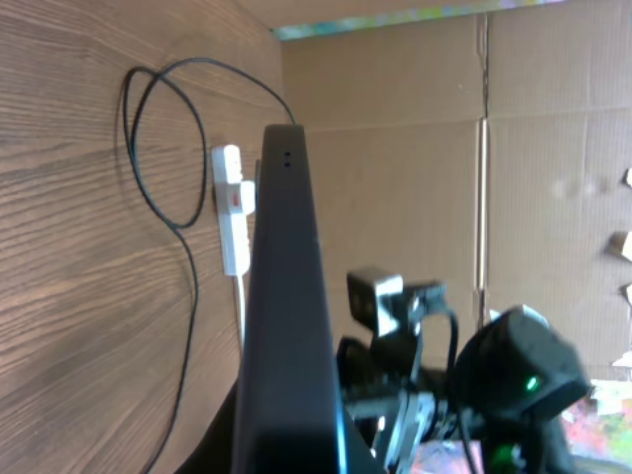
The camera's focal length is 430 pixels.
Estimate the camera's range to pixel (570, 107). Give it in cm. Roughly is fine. Around 90 centimetres.
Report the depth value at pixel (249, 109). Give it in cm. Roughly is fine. Around 80 centimetres.
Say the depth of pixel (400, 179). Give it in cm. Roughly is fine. 99 centimetres or so.
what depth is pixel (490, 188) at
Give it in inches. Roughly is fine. 38 inches or so.
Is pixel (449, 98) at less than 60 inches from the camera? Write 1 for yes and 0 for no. 1
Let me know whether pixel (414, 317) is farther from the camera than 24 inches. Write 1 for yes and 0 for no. 0
